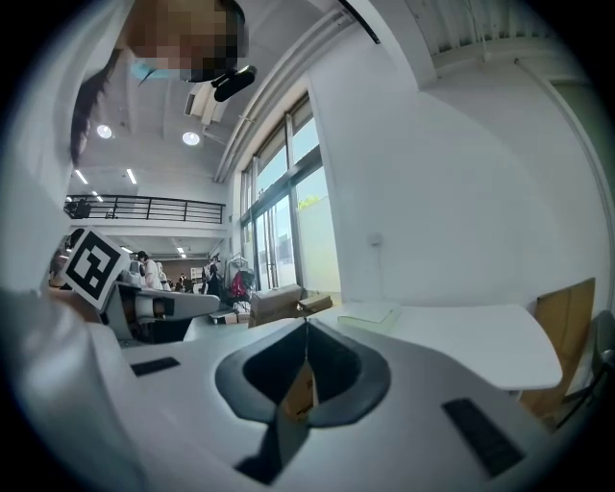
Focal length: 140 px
Q1. What distance separates the spot at pixel [367, 248] from the camera? (Unit: m)
A1. 1.122

Q2. Could you check which is nearer to the camera, the spot at pixel [199, 296] or the spot at pixel [382, 169]?
A2. spot at pixel [199, 296]

Q3. Verify: the spot at pixel [237, 239] has smaller depth from the camera than the spot at pixel [244, 261]. Write 1 for yes and 0 for no.
A3. 0

